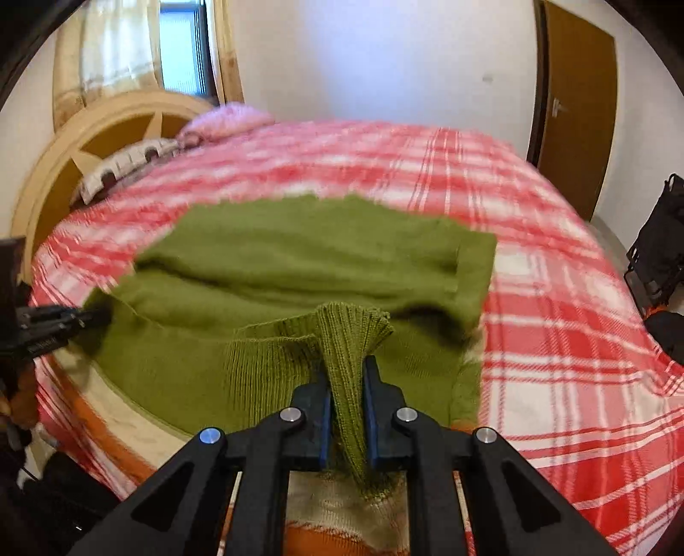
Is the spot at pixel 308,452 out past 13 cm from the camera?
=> no
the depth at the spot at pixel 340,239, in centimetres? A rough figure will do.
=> 26 cm
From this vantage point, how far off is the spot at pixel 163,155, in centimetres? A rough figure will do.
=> 96 cm
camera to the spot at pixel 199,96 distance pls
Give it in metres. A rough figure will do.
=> 1.37 m
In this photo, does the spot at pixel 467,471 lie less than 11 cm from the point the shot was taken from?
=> yes
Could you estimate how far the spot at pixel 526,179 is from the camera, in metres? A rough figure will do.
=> 0.47 m
